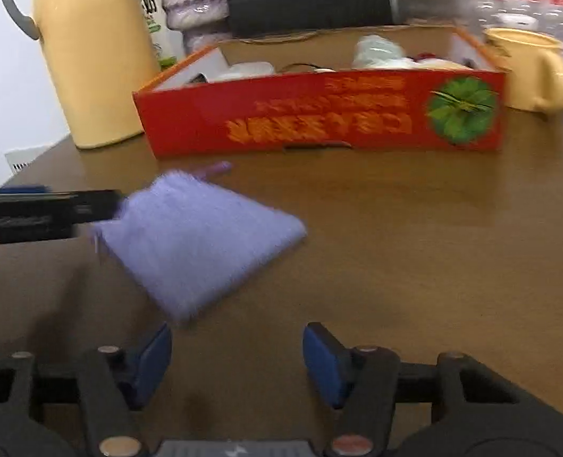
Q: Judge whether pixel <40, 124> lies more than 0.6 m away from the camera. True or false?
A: true
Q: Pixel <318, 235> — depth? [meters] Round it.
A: 0.24 m
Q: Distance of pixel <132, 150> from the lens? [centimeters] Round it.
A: 41 cm
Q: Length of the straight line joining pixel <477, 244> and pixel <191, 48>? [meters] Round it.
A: 0.57 m
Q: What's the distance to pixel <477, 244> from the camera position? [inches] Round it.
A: 8 in
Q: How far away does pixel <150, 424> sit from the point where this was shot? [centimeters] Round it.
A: 15 cm
